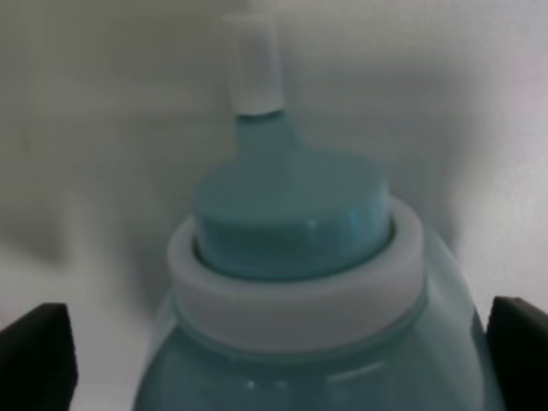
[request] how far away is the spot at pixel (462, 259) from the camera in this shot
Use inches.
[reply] 5.3 in
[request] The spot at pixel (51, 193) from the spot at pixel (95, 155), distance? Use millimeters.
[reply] 17 mm
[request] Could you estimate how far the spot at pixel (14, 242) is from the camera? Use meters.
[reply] 0.142 m
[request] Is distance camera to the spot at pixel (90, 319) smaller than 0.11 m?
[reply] no
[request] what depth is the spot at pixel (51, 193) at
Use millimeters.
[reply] 135 mm
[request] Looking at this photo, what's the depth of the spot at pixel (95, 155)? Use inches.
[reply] 5.1 in
